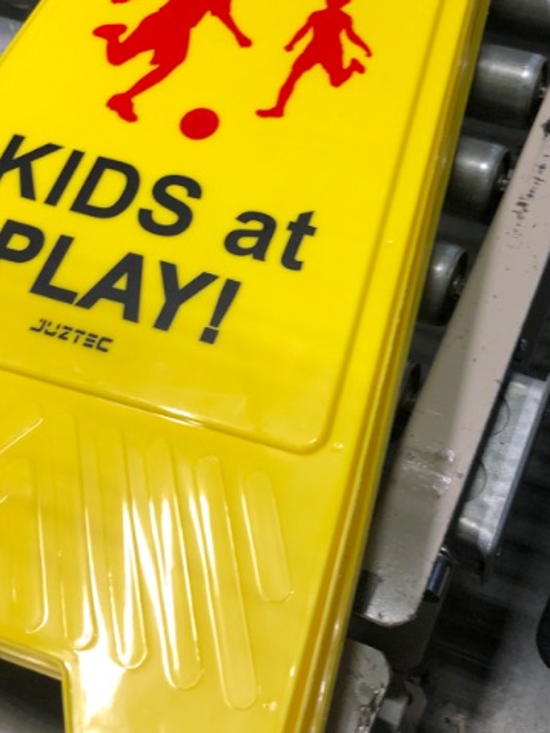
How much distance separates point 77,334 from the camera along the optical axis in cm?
61

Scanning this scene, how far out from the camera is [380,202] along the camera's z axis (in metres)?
0.62

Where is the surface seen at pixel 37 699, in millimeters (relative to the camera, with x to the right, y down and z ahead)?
(-199, 279, 787)

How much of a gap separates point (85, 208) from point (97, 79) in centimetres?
12

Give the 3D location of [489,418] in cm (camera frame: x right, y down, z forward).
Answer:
(16, 4, 64)

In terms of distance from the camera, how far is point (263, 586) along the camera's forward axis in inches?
21.1

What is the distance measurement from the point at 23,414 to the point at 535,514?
2.10ft

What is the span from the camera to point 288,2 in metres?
0.70

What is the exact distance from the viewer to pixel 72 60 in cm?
70

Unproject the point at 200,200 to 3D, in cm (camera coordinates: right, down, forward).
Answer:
(-5, -12, 64)

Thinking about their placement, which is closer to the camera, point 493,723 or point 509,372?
point 509,372

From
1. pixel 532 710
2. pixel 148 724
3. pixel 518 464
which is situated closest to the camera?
pixel 148 724

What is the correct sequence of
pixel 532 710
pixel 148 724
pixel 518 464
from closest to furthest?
pixel 148 724, pixel 518 464, pixel 532 710

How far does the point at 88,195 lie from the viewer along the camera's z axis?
0.65m

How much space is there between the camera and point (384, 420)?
0.60 meters

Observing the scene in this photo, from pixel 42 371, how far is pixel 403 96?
0.33m

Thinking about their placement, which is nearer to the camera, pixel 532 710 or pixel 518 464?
pixel 518 464

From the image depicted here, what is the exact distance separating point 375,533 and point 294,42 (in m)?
0.38

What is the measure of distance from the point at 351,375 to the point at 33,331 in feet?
0.72

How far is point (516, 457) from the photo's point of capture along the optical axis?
662 mm

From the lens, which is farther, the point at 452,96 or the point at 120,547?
the point at 452,96

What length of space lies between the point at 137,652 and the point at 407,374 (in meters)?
0.29

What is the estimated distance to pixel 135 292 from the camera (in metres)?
0.62
